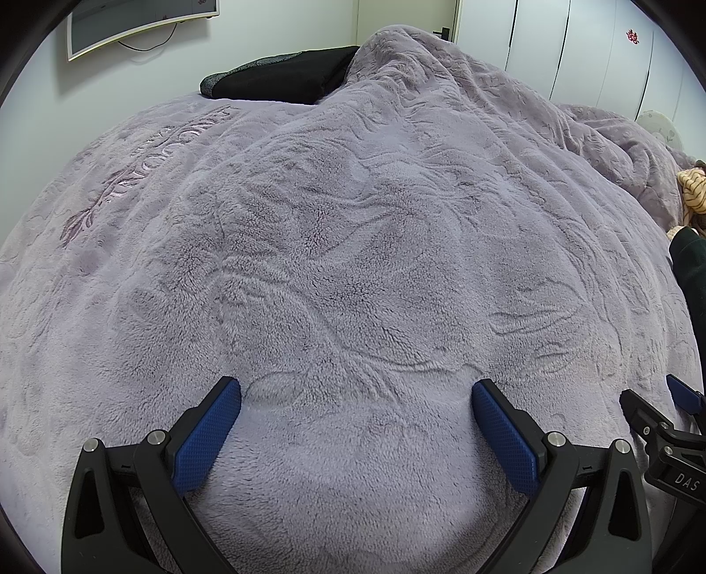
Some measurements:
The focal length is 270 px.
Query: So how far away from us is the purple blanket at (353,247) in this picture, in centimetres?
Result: Maybe 12.8 centimetres.
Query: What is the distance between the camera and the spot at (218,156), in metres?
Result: Roughly 0.163 metres.
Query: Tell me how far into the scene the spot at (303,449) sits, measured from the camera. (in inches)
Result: That's 3.5 inches.
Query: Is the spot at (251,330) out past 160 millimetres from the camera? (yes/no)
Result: no
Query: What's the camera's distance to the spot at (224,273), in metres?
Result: About 0.113 metres.
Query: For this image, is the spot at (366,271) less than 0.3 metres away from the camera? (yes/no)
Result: yes
